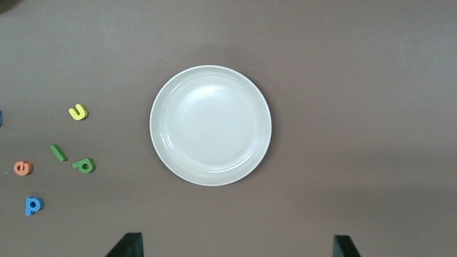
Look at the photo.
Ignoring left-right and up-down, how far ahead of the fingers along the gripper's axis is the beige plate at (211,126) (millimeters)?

386 mm along the approach axis.

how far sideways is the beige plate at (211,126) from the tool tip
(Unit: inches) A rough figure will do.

Should be 3 in to the left.

